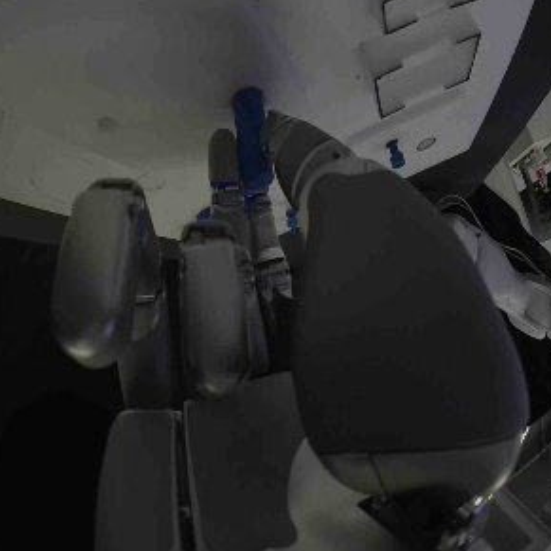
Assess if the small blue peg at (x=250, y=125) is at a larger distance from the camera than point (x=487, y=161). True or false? false
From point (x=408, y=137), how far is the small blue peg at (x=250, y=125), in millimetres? 163 millimetres
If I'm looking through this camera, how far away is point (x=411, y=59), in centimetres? 10.0 centimetres
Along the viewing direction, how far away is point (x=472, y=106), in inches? 6.9 inches
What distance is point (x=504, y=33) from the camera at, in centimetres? 9.4 centimetres
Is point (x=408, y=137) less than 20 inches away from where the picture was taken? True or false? true
